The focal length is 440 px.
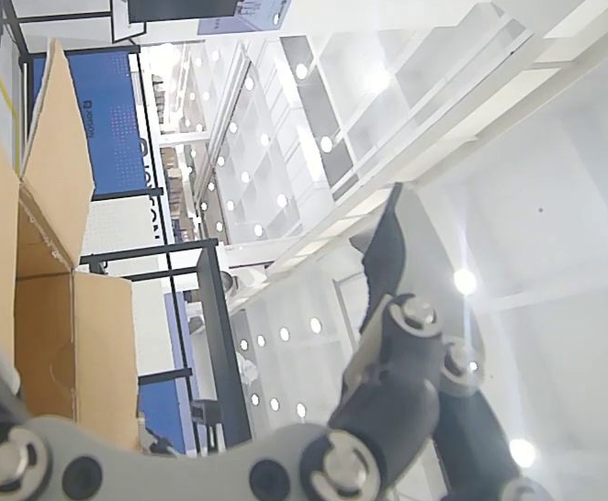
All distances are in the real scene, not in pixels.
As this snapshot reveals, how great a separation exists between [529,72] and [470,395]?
511.7 cm

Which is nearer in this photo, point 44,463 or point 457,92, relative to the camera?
point 44,463

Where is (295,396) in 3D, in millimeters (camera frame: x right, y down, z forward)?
(-148, 1938, 6455)

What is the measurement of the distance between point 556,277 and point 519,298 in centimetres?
38.8

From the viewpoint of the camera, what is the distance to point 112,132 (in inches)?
133.62

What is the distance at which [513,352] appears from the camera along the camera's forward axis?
202.21 inches

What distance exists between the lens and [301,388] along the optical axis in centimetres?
638.4

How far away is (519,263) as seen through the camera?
5.00 m

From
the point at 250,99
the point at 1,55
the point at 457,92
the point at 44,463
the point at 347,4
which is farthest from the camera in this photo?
the point at 250,99

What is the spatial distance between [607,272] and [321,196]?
2853 mm

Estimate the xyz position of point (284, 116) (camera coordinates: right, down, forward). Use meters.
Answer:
(-0.219, -1.760, 5.842)

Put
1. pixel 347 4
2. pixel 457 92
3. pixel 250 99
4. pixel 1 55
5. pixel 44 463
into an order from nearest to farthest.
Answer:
pixel 44 463 → pixel 1 55 → pixel 347 4 → pixel 457 92 → pixel 250 99

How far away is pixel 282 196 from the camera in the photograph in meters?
6.30

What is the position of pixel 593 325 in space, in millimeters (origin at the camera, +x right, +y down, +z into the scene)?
(2501, 623, 4702)

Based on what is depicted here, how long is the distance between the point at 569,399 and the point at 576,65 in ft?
10.10

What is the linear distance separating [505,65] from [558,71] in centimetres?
55.5

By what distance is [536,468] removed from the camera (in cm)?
509.7

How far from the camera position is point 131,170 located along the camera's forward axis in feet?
11.08

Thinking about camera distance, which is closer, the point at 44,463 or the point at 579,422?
the point at 44,463

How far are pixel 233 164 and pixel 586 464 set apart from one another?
490.5 cm

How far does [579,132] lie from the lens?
4.58m

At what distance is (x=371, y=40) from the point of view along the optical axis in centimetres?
498.6
